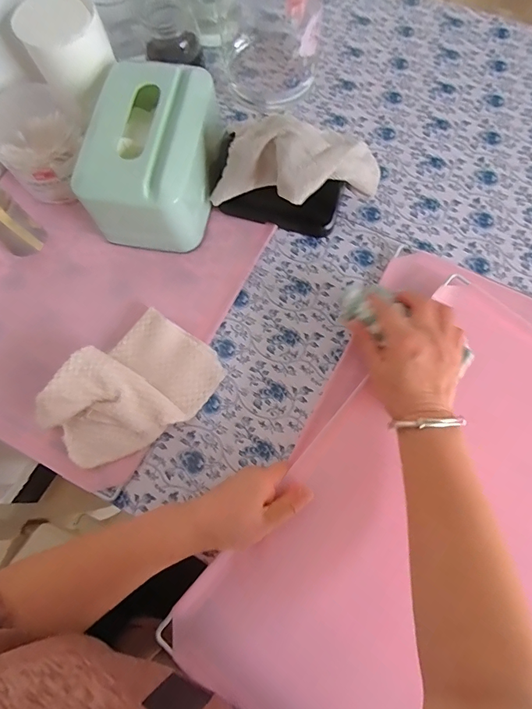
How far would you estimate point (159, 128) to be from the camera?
408 mm

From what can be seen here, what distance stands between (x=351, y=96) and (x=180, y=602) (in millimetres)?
617

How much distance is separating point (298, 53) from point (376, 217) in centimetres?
20.6

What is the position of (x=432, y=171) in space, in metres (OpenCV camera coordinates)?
(0.205, -0.226, 0.498)

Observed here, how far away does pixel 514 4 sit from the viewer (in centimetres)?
133.3

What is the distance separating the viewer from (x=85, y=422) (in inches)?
16.20

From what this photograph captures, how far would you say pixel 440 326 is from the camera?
14.18 inches

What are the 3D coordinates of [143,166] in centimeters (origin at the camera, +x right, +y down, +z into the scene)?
(-12.0, -18.4, 39.5)

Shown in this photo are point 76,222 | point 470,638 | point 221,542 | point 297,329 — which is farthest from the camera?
point 76,222

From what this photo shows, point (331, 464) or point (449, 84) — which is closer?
point (331, 464)

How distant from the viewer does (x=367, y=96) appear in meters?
0.538

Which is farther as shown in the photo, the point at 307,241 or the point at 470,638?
the point at 307,241

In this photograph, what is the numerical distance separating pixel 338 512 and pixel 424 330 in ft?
0.581

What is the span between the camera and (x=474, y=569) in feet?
0.854

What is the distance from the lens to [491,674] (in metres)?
0.228

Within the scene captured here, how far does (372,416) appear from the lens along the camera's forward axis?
1.182ft

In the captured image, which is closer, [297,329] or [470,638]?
[470,638]

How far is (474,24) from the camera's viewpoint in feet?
1.865

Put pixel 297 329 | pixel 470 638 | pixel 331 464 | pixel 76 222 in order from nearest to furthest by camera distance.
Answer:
pixel 470 638 < pixel 331 464 < pixel 297 329 < pixel 76 222

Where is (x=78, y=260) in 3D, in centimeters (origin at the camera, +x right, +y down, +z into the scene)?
(-22.0, -11.0, 47.5)

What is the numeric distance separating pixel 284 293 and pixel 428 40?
1.435 feet

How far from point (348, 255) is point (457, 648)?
367 millimetres

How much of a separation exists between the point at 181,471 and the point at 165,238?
0.247 meters
